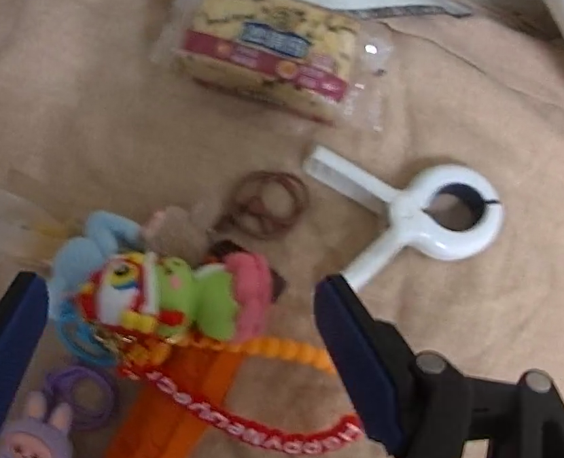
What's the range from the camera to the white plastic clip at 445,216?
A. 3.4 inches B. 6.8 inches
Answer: B
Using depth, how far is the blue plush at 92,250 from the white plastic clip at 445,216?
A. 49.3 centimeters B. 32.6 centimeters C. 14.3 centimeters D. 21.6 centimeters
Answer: C
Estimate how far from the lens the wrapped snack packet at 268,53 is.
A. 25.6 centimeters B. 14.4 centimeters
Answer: B
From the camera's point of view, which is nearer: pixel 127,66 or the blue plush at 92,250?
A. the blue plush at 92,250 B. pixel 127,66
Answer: A
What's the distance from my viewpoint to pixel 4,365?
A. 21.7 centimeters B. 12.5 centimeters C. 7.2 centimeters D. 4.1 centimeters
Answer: C
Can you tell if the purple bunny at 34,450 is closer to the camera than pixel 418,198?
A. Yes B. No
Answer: A
